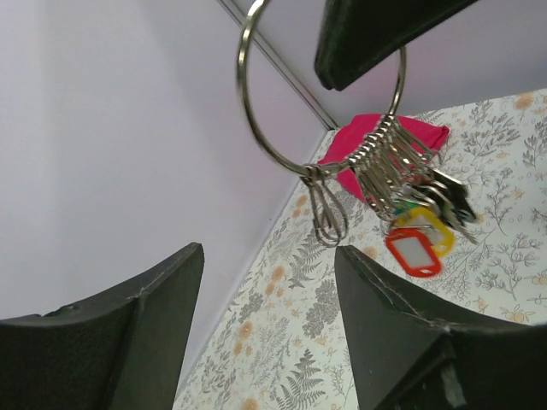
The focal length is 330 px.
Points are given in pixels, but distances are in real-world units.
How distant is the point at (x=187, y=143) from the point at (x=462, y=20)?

Roughly 61.8 cm.

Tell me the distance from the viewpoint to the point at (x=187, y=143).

Somewhere near 79.5 cm.

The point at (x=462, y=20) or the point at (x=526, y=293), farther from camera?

The point at (x=462, y=20) is more distant.

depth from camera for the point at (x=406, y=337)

I'd estimate 7.2 cm.

